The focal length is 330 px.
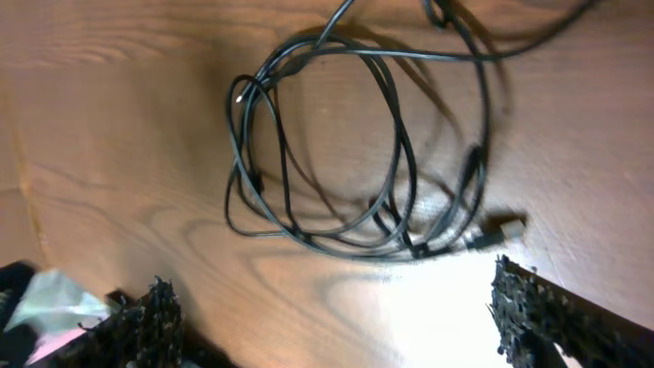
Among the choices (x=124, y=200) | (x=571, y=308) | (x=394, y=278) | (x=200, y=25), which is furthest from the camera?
(x=124, y=200)

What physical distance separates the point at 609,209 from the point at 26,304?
1.100m

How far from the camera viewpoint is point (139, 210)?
1.563ft

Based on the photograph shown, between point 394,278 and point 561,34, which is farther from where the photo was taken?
point 394,278

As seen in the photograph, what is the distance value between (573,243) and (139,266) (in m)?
0.555

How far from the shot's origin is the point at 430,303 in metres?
0.251

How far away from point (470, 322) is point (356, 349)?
0.376ft

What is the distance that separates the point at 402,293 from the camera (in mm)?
264

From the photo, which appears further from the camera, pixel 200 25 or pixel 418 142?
pixel 200 25

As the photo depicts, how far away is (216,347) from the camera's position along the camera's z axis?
1.462 ft

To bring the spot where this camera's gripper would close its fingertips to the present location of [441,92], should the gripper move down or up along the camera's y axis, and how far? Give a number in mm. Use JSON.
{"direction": "up", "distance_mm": 93}

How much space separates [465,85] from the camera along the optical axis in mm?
204

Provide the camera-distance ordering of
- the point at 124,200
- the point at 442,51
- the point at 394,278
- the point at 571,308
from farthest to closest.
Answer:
the point at 124,200 → the point at 394,278 → the point at 442,51 → the point at 571,308

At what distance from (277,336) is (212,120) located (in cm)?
24.5

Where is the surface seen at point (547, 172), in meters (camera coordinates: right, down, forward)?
(0.129, -0.006, 0.190)

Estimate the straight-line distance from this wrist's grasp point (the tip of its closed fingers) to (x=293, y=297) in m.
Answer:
0.257

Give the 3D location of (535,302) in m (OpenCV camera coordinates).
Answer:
(0.048, 0.027, 0.074)

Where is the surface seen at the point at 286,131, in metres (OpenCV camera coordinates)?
(-0.033, -0.045, 0.291)

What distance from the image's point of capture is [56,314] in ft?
2.780

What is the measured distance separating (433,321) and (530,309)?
0.649 feet

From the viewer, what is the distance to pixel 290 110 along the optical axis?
28.3 cm

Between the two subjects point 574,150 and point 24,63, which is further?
point 24,63

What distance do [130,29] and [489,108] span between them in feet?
1.315

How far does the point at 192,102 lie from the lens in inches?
13.93

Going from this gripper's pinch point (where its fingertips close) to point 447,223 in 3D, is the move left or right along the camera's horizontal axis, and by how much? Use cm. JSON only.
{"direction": "right", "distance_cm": 8.6}

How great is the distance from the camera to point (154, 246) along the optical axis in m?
0.476

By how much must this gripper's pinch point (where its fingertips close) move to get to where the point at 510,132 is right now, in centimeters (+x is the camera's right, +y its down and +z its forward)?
(11.1, -6.5, 10.1)
